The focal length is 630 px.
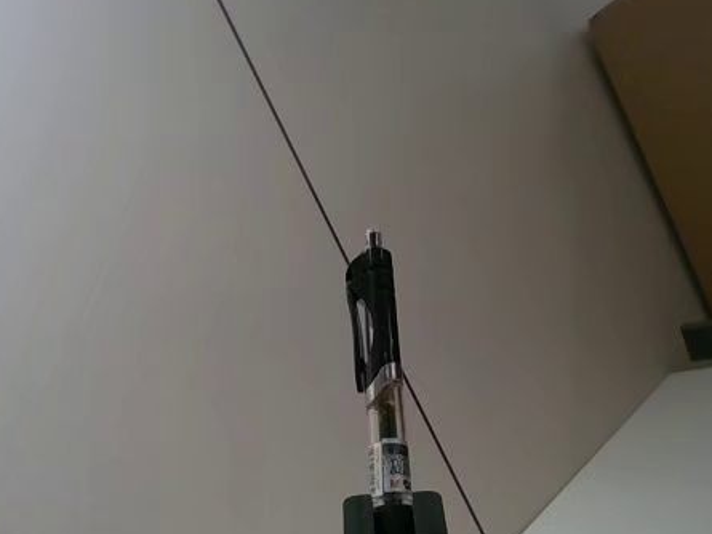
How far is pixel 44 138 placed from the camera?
1.636 feet

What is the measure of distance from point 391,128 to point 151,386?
0.378 metres

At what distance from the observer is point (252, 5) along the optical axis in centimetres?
64.4

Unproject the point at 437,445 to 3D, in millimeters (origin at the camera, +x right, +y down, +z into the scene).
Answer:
(81, 178, 618)

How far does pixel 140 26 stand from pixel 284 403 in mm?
357

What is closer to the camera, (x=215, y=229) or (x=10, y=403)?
(x=10, y=403)

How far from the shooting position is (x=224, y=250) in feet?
1.819

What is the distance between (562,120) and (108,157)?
0.618 meters

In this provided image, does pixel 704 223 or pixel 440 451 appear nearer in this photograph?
pixel 440 451

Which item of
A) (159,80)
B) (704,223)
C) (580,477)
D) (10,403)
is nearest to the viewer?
(10,403)

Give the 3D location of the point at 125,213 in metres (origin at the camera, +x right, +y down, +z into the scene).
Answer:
(-0.186, -0.043, 0.516)

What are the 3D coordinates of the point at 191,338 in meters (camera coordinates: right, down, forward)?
(-0.134, 0.058, 0.515)

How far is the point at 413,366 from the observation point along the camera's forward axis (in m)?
0.628

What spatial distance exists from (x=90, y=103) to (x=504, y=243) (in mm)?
466

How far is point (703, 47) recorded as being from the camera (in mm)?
863

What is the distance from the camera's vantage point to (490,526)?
0.626 metres

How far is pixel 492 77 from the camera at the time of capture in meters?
0.820

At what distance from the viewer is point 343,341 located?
1.942 ft

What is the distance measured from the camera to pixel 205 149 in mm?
572

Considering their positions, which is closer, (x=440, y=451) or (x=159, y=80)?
(x=159, y=80)

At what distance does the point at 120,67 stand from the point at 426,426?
0.431 m

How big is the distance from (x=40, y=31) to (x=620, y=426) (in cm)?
75.3

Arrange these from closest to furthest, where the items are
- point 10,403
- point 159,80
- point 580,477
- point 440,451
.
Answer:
point 10,403
point 159,80
point 440,451
point 580,477
